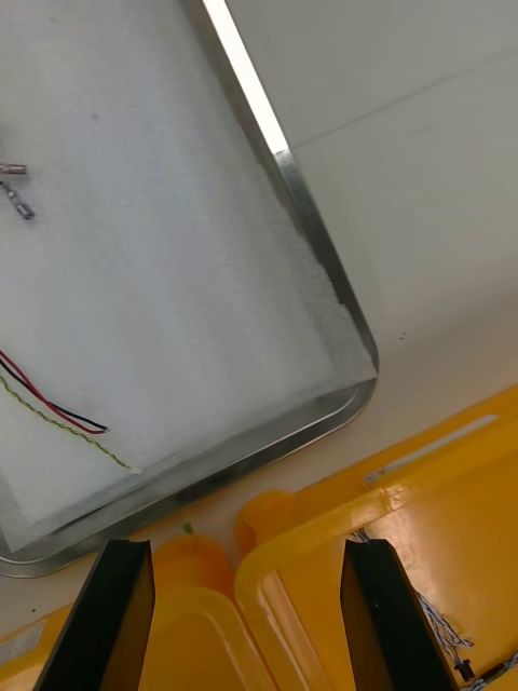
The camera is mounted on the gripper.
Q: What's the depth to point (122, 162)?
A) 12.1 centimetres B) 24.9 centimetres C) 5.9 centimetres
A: B) 24.9 centimetres
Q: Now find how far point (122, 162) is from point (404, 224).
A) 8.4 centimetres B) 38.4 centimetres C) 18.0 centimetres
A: C) 18.0 centimetres
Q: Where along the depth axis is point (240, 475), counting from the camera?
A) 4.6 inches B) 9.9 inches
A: B) 9.9 inches
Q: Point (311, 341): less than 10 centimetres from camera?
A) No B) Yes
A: A) No
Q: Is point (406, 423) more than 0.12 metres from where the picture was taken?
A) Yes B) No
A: A) Yes
